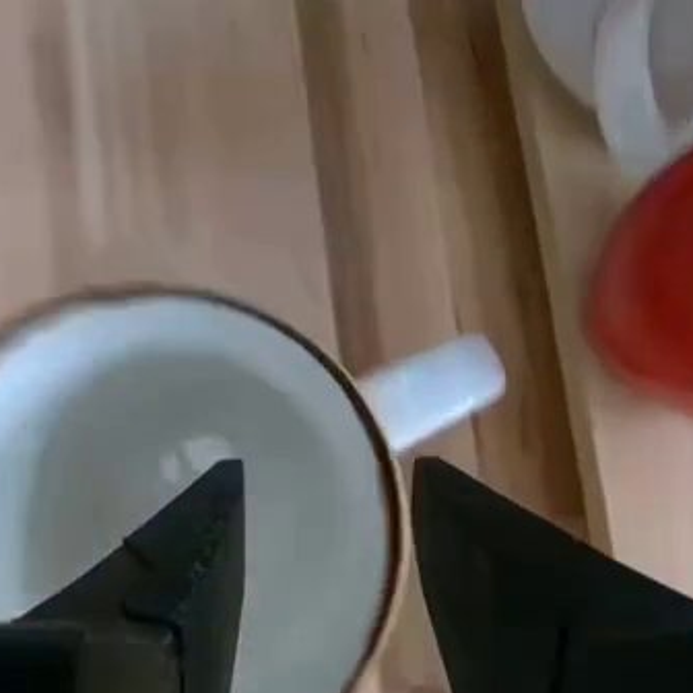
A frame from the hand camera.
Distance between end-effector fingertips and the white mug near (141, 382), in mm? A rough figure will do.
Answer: The separation between the fingertips and the white mug near (141, 382) measures 42 mm.
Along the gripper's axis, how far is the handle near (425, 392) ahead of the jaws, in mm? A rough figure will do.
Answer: Moving straight along its axis, the tool tip reaches the level of the handle near (425, 392) after 30 mm.
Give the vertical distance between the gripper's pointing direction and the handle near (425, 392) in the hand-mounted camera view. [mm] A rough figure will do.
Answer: The TCP, moving up or down in the tool frame to center on the handle near (425, 392), needs to go 4 mm up.
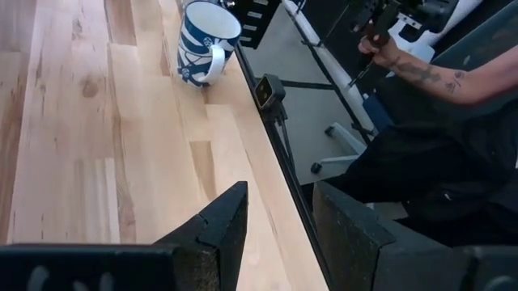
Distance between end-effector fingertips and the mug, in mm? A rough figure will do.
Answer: The separation between the fingertips and the mug measures 327 mm.
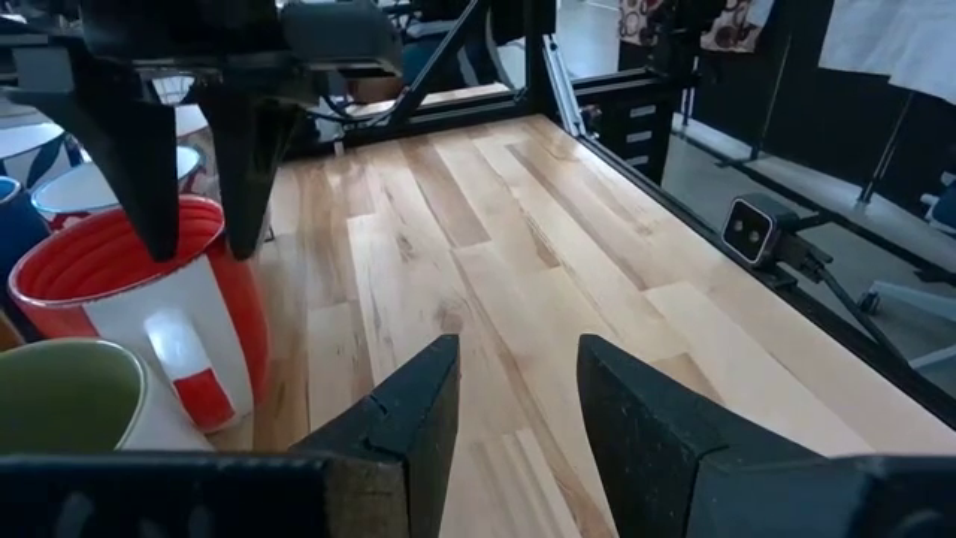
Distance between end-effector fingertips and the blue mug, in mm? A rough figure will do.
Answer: The separation between the fingertips and the blue mug measures 313 mm.
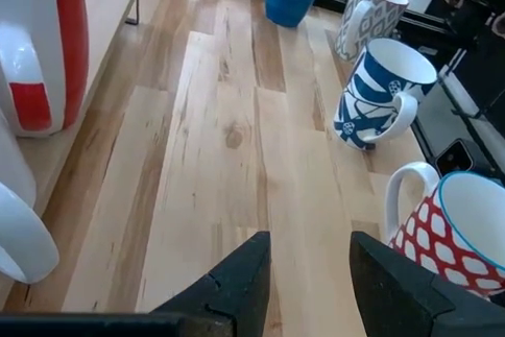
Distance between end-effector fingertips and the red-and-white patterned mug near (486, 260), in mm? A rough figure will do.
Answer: The separation between the fingertips and the red-and-white patterned mug near (486, 260) measures 150 mm.
